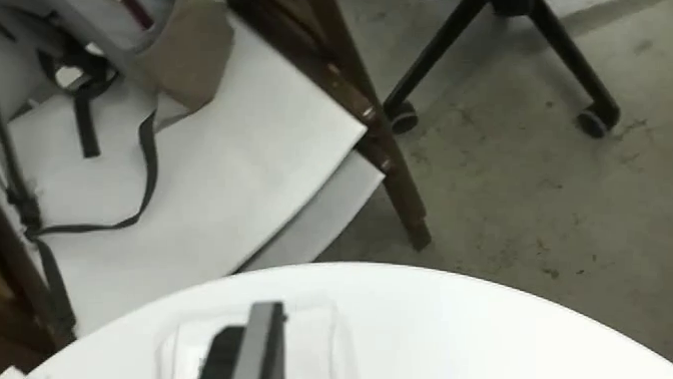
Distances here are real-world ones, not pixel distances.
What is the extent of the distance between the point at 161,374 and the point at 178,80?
430mm

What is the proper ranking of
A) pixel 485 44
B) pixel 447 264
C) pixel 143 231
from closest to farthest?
pixel 143 231 → pixel 447 264 → pixel 485 44

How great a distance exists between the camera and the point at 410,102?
1.70 metres

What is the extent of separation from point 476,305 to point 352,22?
135.6cm

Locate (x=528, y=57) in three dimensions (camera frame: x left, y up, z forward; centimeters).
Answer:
(-42.5, 29.0, 165.2)

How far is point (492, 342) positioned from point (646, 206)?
981 millimetres

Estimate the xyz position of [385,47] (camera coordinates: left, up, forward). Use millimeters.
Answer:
(-118, 342, 1815)

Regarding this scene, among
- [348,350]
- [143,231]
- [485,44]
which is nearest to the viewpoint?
[348,350]

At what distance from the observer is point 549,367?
23.02 inches

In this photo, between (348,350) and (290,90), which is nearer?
(348,350)

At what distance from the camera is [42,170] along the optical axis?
40.59 inches

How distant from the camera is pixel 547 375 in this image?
58.2 cm

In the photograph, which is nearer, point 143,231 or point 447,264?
point 143,231

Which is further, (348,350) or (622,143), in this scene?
(622,143)

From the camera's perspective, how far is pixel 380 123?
98.4 cm

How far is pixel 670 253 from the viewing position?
1.40 m

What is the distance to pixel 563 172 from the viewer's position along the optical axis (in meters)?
1.52

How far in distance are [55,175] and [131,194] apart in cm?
12.7

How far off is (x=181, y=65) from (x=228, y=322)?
39.6cm

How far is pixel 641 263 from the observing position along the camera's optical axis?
55.42 inches

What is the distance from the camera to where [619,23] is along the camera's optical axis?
1.63 m

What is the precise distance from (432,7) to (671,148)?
2.189ft

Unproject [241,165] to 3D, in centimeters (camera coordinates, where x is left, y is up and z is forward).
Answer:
(12.2, 3.0, 95.9)
